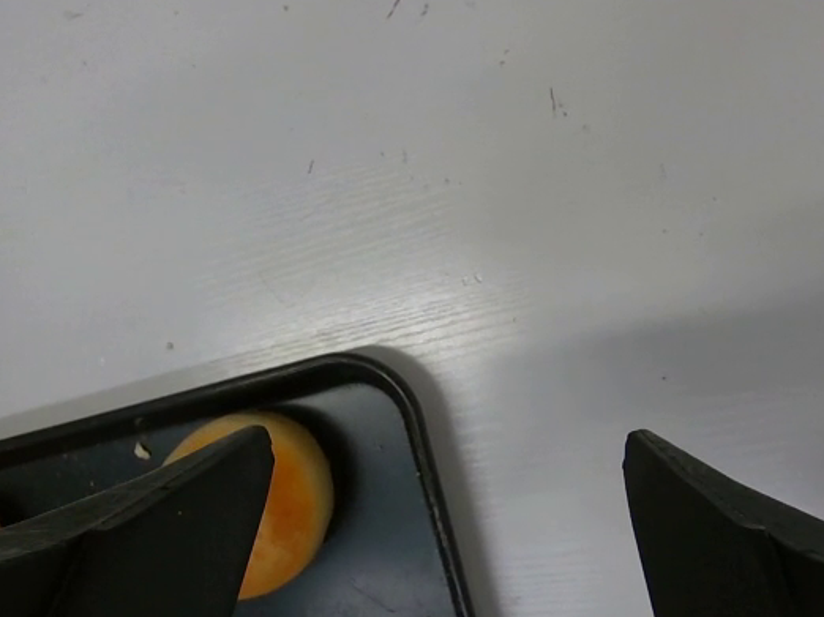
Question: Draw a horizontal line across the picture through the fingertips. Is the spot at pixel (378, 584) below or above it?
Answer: In the picture, the spot at pixel (378, 584) is below the fingertips.

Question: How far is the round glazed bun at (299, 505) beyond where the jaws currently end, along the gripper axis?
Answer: 4.6 centimeters more.

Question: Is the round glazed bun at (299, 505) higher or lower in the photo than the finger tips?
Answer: The round glazed bun at (299, 505) is lower in the photo.

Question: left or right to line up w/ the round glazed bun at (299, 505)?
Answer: left

